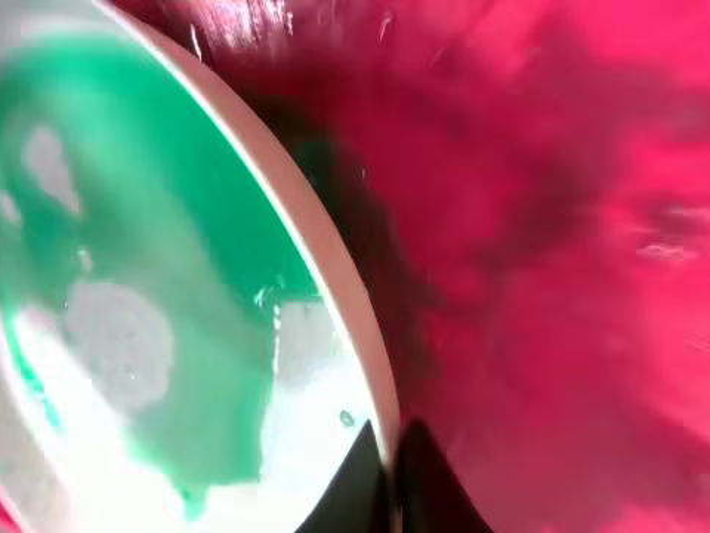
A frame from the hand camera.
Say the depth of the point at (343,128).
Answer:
~12.1 cm.
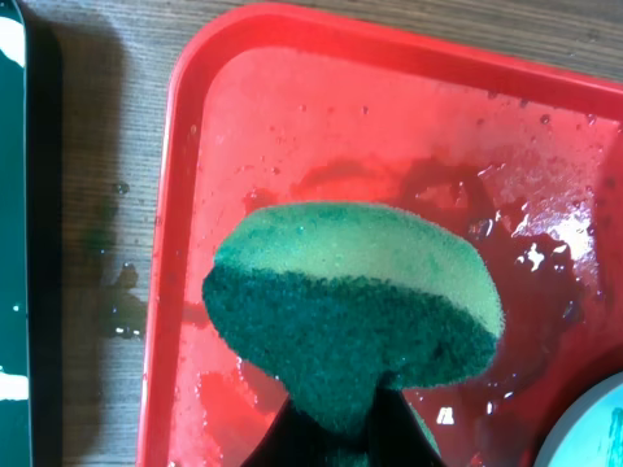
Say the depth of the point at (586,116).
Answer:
~21.8 cm.
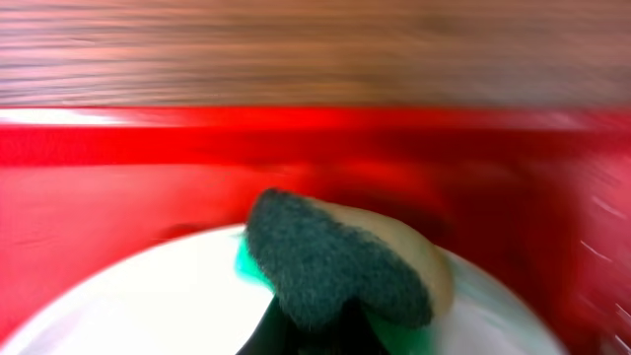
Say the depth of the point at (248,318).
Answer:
~10.1 cm.
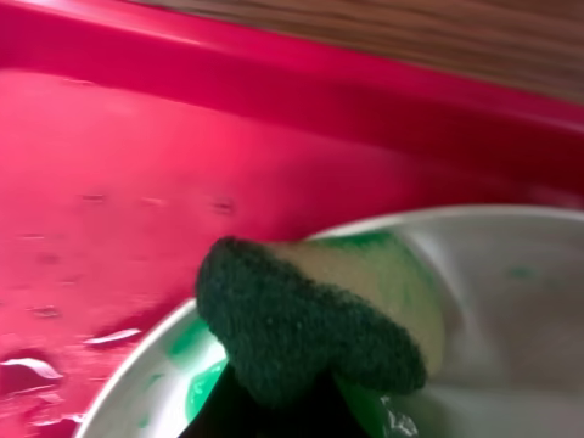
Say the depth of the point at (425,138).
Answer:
~8.4 cm.
